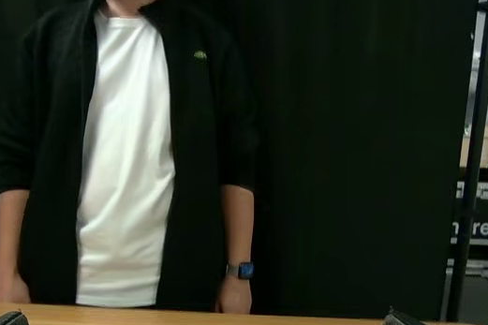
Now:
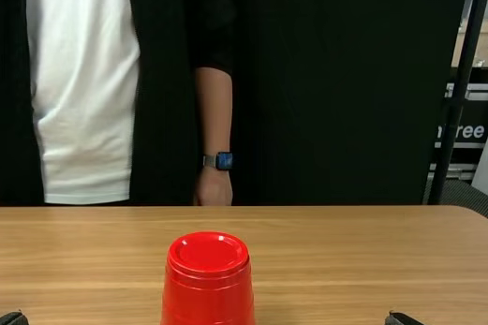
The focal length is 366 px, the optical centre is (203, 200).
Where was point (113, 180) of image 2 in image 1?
[142, 285]
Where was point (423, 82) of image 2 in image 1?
[431, 200]
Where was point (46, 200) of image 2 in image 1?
[77, 301]
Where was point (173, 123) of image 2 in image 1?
[199, 234]
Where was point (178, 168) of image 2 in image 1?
[201, 275]
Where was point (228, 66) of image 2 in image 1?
[251, 184]
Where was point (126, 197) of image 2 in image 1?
[153, 301]
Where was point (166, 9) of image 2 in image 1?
[198, 140]
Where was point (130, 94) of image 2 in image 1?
[164, 209]
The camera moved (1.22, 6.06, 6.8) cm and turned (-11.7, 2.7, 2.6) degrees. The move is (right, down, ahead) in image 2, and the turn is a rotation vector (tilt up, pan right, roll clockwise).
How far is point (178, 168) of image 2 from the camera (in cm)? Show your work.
In image 1: (201, 275)
Lens distortion: small
Without the rotation = (201, 275) rotated by (11.7, -2.7, -2.6) degrees = (186, 200)
Disparity in y = 200 - 168 = 32 px
Pixels from centre = 200 - 200 = 0 px
Depth = (focal length × move down - pixels from centre × move ahead) / disparity = (366 × 6.06 - 0 × 6.8) / 32 = (2217.96 - 0) / 32 = 2217.96 / 32 = 69.3 cm
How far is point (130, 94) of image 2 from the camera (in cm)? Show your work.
In image 1: (164, 209)
Lens distortion: small
Without the rotation = (164, 209) rotated by (11.7, -2.7, -2.6) degrees = (144, 136)
Disparity in y = 136 - 94 = 42 px
Pixels from centre = 136 - 200 = -64 px
Depth = (focal length × move down - pixels from centre × move ahead) / disparity = (366 × 6.06 - (-64) × 6.8) / 42 = (2217.96 - (-435.2)) / 42 = 2653.16 / 42 = 63.2 cm
